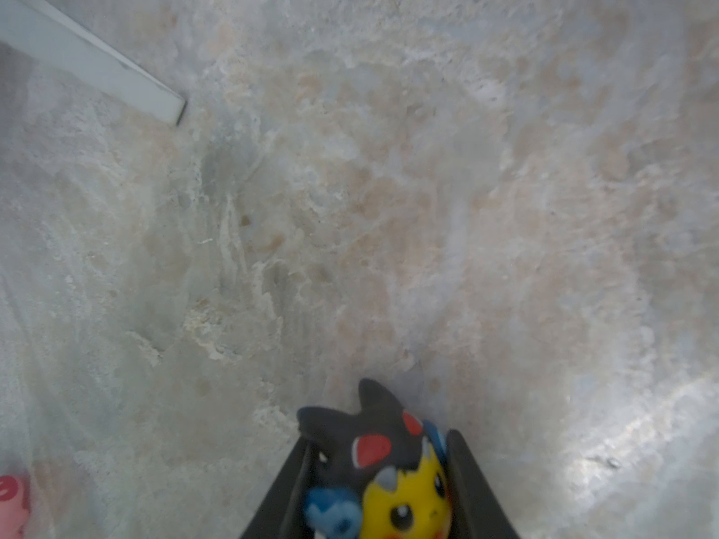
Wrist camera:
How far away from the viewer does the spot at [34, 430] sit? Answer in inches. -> 7.3 in from the camera.
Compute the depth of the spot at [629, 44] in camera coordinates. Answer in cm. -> I'd estimate 8.0 cm.
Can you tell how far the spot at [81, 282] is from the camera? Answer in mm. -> Maybe 167 mm.
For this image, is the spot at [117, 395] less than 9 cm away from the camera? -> No
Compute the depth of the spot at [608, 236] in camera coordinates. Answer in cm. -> Its depth is about 8.2 cm.
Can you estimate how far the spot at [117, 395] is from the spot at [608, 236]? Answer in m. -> 0.218 m
